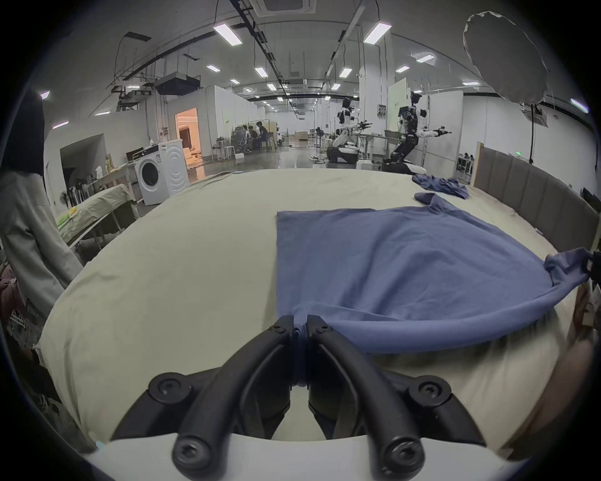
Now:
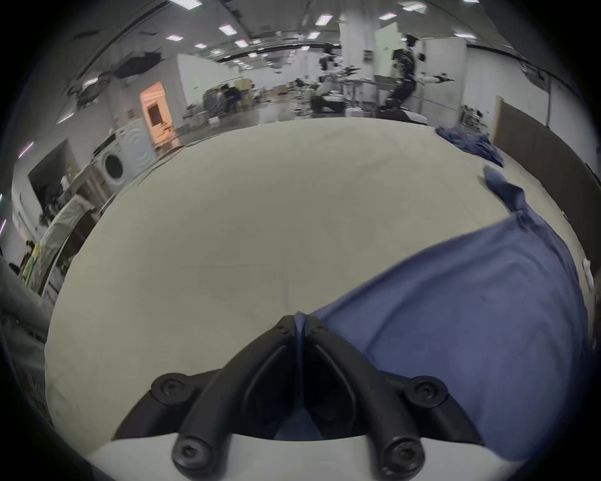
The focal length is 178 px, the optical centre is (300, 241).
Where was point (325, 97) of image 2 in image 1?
[340, 148]
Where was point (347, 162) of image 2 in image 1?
[338, 193]
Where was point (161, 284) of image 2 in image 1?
[248, 221]
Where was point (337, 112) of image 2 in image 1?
[350, 163]
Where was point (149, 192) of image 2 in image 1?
[218, 193]
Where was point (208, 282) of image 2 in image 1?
[274, 220]
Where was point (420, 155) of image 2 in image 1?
[384, 191]
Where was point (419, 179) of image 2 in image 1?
[374, 200]
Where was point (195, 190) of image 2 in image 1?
[256, 196]
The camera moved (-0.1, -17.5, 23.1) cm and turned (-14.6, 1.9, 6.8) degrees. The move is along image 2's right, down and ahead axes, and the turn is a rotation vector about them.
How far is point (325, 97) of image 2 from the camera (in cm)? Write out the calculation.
Same point in image 1: (340, 148)
Lens distortion: too large to triangulate
Depth: about 276.1 cm
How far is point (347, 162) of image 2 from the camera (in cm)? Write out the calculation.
Same point in image 1: (338, 193)
Lens distortion: too large to triangulate
Depth: about 27.2 cm
